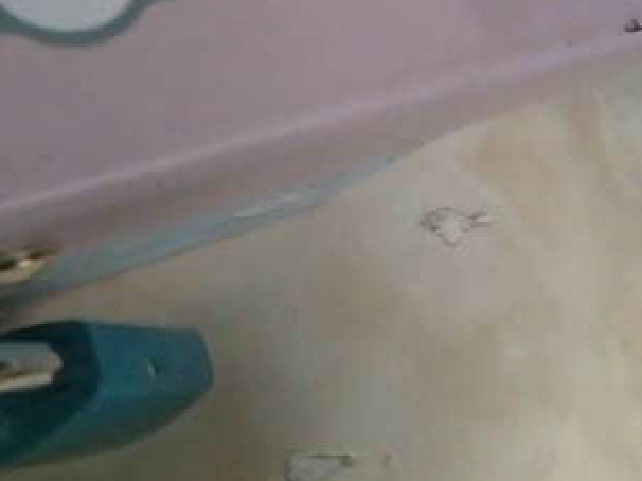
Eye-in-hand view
Prompt: How far does the camera sit from pixel 380,340, in millimeters? Tell me briefly.
Response: It's about 140 mm away.

Prompt: distance camera pixel 543,3
Give it in millimeters. Tell me briefly.
Response: Around 69 mm.

Prompt: How far is pixel 416,422 from where the picture was taken, in millimeters? Tell me briefly.
Response: Roughly 140 mm from the viewpoint.

Prompt: Estimate the camera's range to pixel 496,479. Give it in millimeters. Tell me briefly.
Response: Pixel 496,479 sits about 146 mm away.

Prompt: i need the depth for pixel 473,401
Give it in millimeters. Tell me briefly.
Response: That's 147 mm.

Prompt: How far is it from pixel 401,278 over to pixel 380,340, in millimeters? Tell me briefly.
Response: Straight line: 12 mm.

Prompt: please estimate depth for pixel 401,278
Give it in millimeters. Tell me briefly.
Response: Roughly 146 mm from the viewpoint.

Prompt: Between pixel 543,3 and pixel 416,422, how far is it, in millimeters? Tell me briefly.
Response: Best guess: 87 mm.

